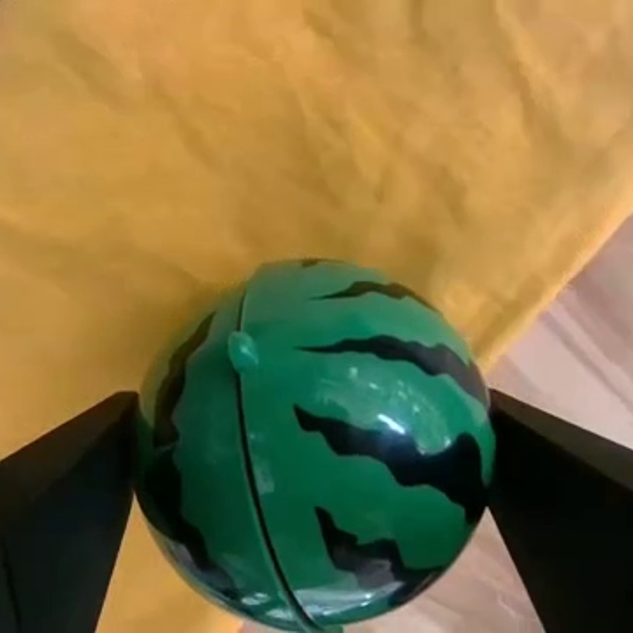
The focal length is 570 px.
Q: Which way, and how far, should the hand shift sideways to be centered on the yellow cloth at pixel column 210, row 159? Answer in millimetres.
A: Left 20 mm.
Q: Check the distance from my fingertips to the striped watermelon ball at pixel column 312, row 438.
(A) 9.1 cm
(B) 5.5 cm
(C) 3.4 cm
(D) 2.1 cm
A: (C) 3.4 cm
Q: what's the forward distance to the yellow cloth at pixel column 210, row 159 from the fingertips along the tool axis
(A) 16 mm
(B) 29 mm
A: (A) 16 mm
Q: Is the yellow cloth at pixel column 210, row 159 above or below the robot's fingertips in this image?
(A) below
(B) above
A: (B) above
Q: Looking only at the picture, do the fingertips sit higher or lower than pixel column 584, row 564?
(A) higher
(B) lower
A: (A) higher
